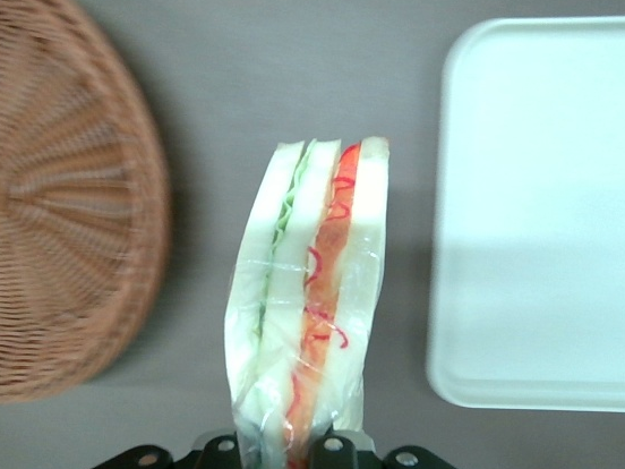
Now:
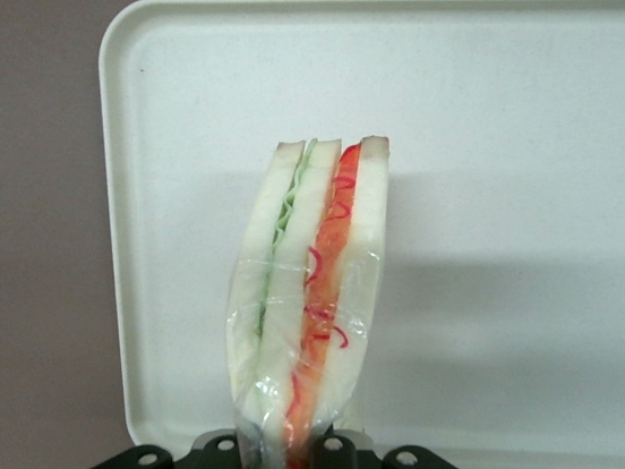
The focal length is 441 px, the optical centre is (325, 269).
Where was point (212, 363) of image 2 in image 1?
[499, 318]
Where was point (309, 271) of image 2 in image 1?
moved
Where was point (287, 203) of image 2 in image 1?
moved
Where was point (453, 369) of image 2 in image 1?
out of view
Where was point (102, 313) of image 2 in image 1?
[407, 278]
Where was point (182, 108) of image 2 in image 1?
[502, 107]
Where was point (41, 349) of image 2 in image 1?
hidden
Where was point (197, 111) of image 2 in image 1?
[515, 110]
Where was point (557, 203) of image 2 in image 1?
out of view
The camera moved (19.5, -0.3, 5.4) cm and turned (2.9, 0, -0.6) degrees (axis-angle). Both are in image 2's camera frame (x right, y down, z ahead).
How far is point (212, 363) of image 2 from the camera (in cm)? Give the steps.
Same point in image 1: (499, 318)
Lens distortion: small
With the camera's turn undone = (499, 318) rotated by (-2.9, 0, 0.6) degrees = (500, 343)
Disparity in x = 500 - 212 = 288 px
Pixels from centre = 500 - 325 = 175 px
Depth = (focal length × move right - pixels from centre × move ahead) / disparity = (441 × 19.5 - 175 × 5.4) / 288 = (8599.5 - 945) / 288 = 7654.5 / 288 = 26.6 cm
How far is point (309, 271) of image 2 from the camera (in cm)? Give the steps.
Same point in image 1: it moved, so can't triangulate
Depth by eye ≈ 14.7 cm
